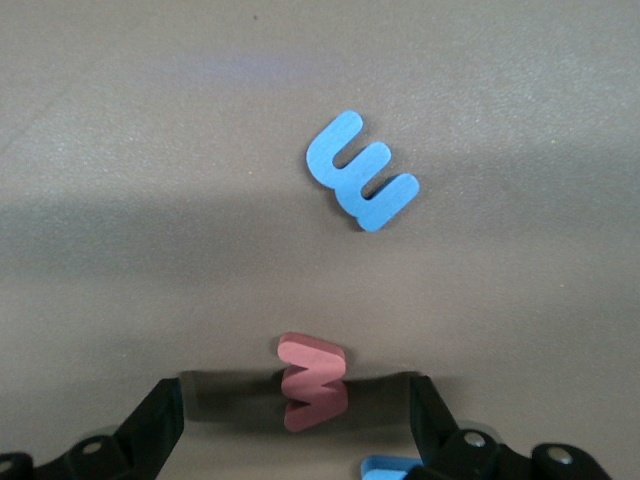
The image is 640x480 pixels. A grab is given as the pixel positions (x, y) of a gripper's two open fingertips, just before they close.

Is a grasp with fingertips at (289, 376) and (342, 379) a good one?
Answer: No

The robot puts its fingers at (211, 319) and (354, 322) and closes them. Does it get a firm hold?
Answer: No

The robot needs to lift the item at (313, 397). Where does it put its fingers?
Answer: [[255, 379], [377, 377]]

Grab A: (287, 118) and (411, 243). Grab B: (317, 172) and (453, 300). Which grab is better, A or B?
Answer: A

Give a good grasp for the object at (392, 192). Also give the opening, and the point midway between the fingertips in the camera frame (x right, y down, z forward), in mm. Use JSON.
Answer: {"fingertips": [[310, 220], [410, 125]], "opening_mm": 47, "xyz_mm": [13, -23, 133]}

